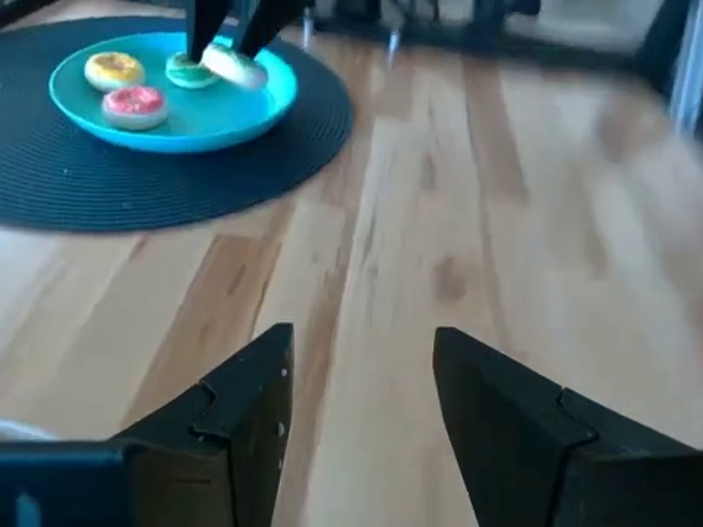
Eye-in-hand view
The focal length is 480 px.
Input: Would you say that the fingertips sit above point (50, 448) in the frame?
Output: yes
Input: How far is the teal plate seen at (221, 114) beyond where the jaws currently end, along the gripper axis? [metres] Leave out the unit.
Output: 0.348
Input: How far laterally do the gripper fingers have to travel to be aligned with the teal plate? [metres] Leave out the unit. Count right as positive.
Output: -0.110
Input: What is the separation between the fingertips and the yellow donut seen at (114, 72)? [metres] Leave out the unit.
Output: 0.425
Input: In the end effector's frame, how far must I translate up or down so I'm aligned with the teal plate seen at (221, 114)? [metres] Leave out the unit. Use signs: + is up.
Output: 0.039
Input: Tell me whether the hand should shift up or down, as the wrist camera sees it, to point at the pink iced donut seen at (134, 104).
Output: up
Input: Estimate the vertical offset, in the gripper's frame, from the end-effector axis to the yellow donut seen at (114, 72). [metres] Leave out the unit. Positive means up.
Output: 0.076
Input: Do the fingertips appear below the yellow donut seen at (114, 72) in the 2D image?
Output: yes
